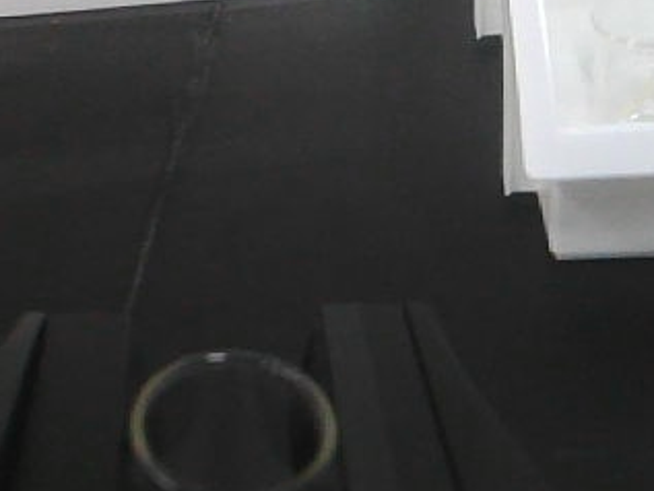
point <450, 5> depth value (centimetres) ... 56.4
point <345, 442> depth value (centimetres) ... 9.7
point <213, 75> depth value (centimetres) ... 53.2
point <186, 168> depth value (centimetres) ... 46.2
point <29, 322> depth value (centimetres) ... 10.9
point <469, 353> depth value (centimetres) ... 35.5
